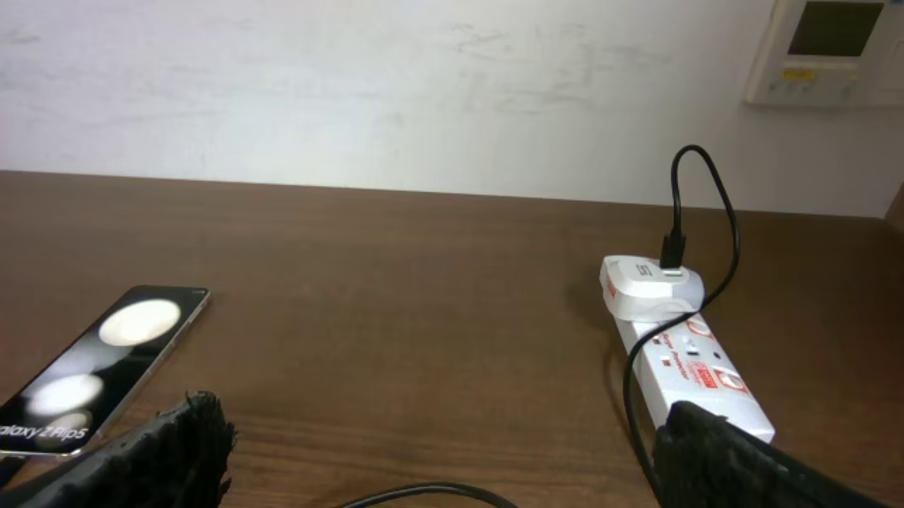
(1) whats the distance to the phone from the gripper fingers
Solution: 31.6 centimetres
